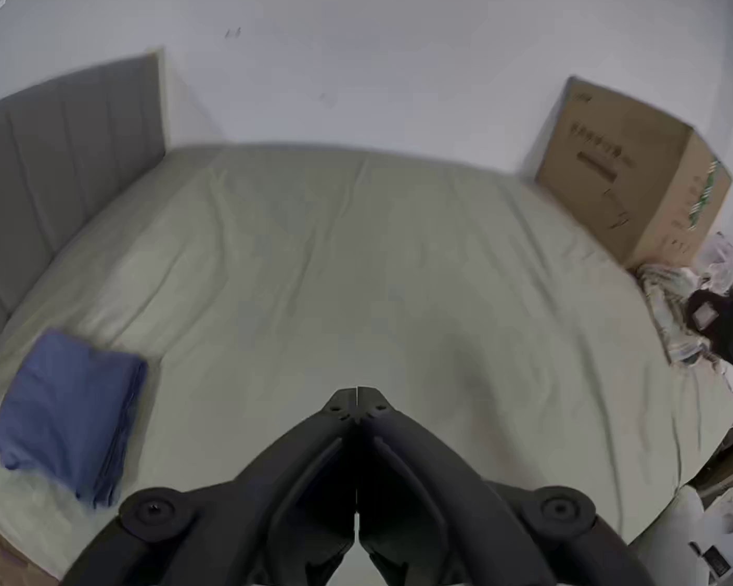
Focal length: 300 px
How far off is the spot at pixel (206, 192) from whoever took this picture, in inches? 24 inches from the camera.
Compare the spot at pixel (524, 429) with the spot at pixel (422, 179): which one is closer to the camera? Pretty sure it's the spot at pixel (524, 429).
Checking: how far is the spot at pixel (197, 48) from my camera right now, in inches? Maybe 25 inches.
